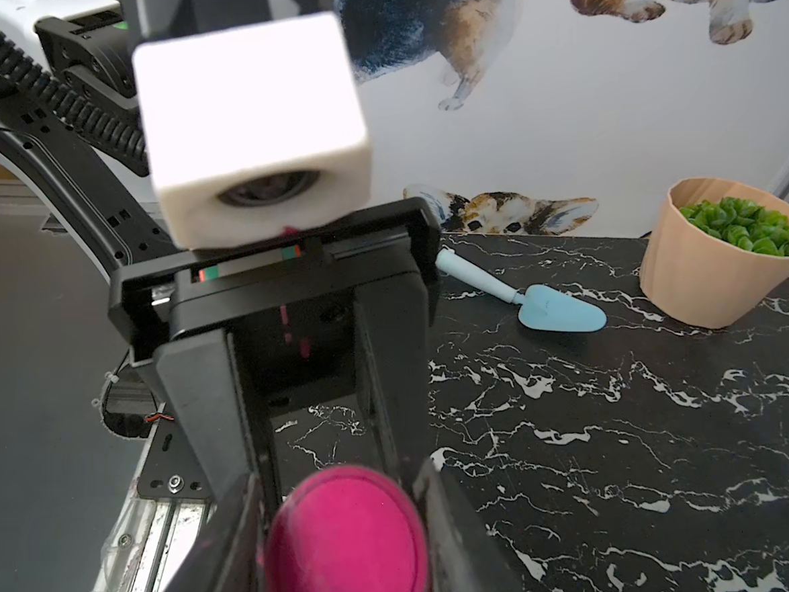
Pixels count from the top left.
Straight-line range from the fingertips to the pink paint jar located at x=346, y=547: 0.025m.
